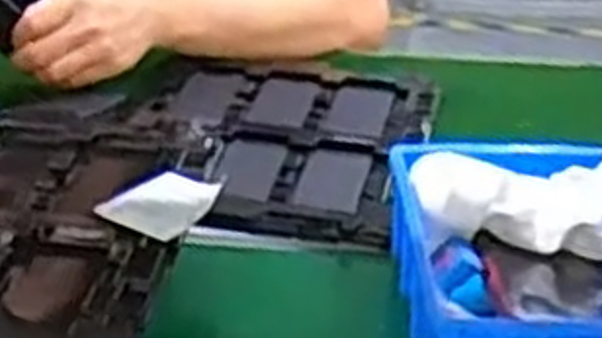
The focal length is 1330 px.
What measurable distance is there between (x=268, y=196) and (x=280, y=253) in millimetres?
55

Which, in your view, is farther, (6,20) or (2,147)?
(6,20)

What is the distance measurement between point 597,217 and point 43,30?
0.43 metres

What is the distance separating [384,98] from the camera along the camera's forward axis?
1.04 m

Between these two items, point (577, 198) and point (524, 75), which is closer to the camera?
point (577, 198)

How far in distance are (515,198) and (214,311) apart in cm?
20.5

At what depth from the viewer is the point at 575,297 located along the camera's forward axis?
757 mm

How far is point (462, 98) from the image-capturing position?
3.432 feet

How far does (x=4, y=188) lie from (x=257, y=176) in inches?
8.57

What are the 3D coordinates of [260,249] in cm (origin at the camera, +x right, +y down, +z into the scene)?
(-2.5, 5.0, 83.8)

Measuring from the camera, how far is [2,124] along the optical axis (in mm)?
802

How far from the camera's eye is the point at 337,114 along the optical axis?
100.6cm

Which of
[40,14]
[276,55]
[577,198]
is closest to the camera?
[577,198]

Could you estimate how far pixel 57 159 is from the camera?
762 millimetres

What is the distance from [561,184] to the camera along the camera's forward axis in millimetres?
758

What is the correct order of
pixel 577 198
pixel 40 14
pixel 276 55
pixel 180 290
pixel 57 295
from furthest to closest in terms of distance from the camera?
1. pixel 276 55
2. pixel 40 14
3. pixel 180 290
4. pixel 577 198
5. pixel 57 295

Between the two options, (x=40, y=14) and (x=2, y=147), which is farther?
(x=40, y=14)

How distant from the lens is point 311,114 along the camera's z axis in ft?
3.29

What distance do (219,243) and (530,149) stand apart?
0.20 m

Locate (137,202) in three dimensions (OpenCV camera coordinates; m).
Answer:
(-0.087, 0.018, 0.703)

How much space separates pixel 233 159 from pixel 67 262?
268mm

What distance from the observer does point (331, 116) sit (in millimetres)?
1001

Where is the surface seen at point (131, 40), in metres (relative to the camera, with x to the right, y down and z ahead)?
(-0.129, -0.098, 1.006)
